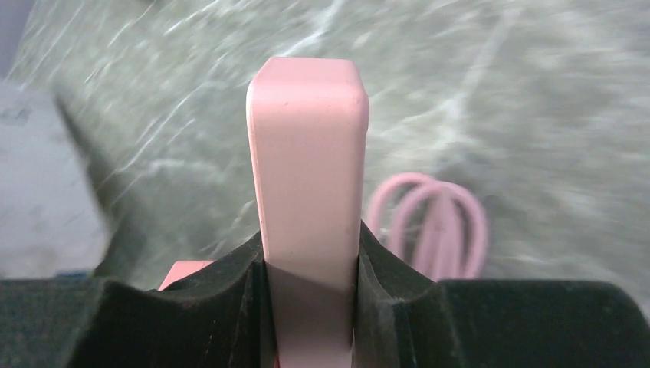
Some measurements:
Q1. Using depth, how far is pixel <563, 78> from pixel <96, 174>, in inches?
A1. 17 inches

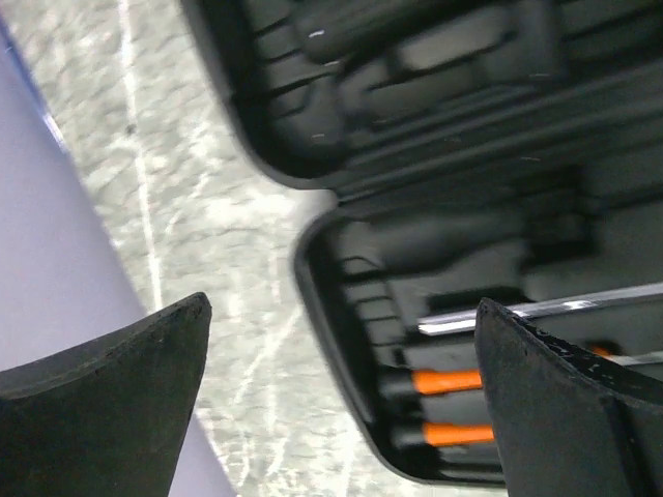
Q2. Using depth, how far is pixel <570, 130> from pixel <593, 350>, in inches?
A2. 3 inches

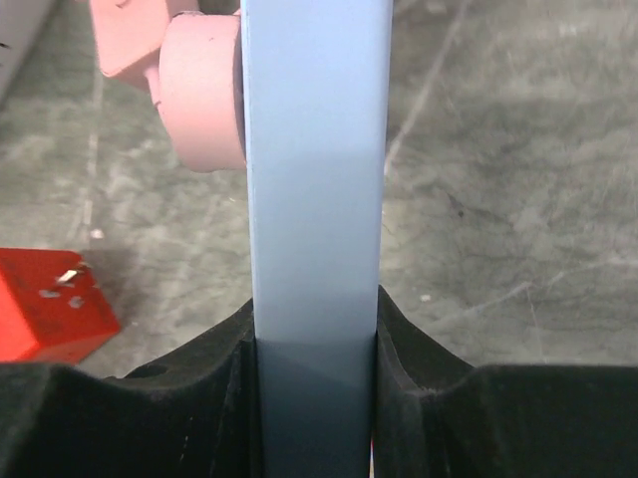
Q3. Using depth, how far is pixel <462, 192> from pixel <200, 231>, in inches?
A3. 6 inches

